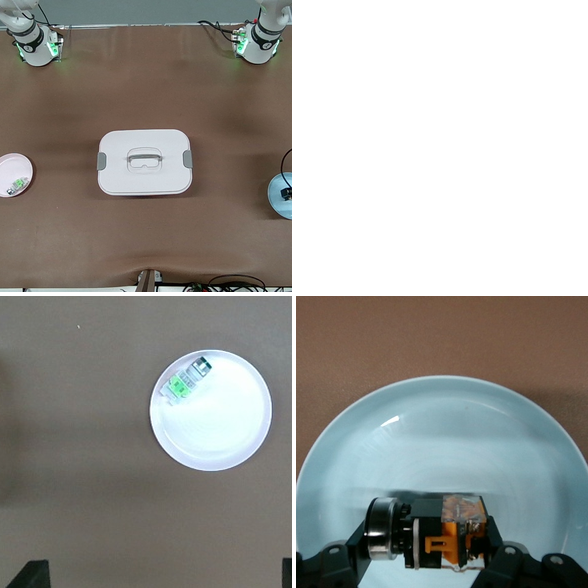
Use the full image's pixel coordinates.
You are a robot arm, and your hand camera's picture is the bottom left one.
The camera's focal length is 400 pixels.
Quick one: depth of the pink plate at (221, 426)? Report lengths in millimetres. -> 604
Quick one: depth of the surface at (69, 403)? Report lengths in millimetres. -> 636
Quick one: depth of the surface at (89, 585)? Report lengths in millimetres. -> 681
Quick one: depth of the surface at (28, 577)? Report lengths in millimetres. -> 140
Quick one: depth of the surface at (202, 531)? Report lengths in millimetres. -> 638
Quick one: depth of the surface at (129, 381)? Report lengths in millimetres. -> 616
